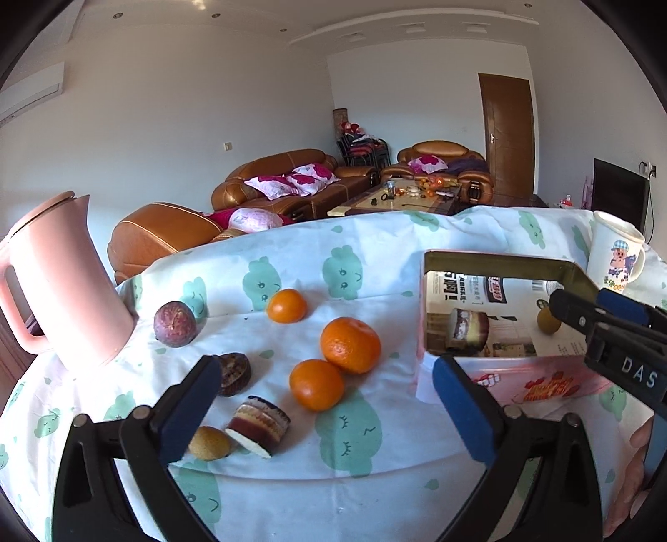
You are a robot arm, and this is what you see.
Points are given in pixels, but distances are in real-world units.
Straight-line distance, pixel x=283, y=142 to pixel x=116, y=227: 263.9cm.
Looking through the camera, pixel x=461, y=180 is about 269.9cm away.
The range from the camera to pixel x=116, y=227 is 105.5cm.
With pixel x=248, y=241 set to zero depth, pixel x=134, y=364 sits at -9.1cm.
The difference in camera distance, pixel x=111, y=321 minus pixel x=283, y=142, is -281.6cm.
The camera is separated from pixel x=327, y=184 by 279.4cm.
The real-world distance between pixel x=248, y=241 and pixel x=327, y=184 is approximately 272.7cm.
